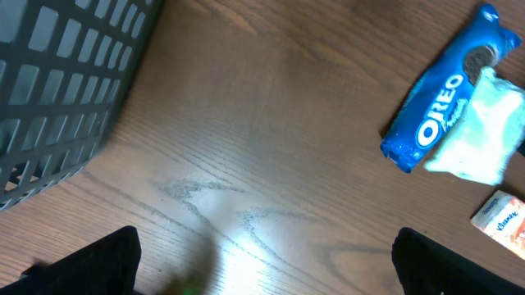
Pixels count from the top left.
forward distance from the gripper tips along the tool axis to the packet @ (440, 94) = 0.22m.
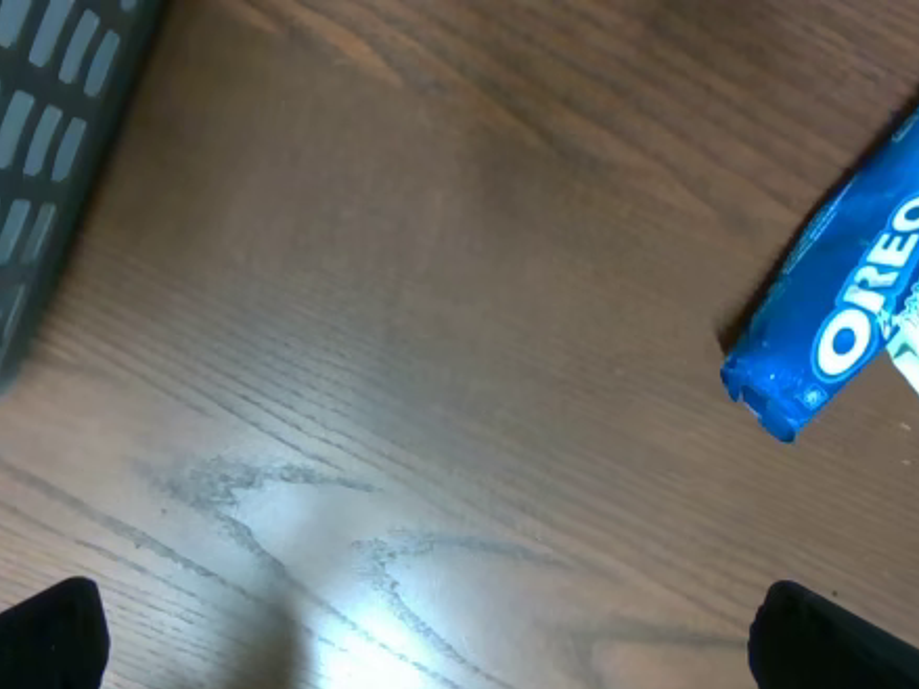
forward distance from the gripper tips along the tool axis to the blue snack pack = 0.22m.
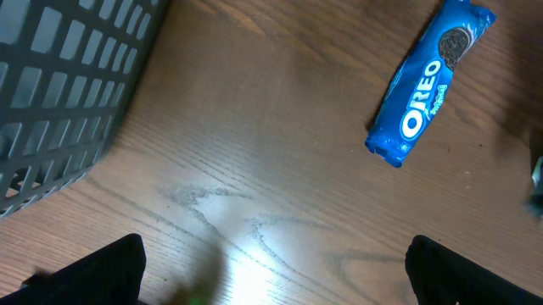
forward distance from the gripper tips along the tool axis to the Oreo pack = 0.22m.
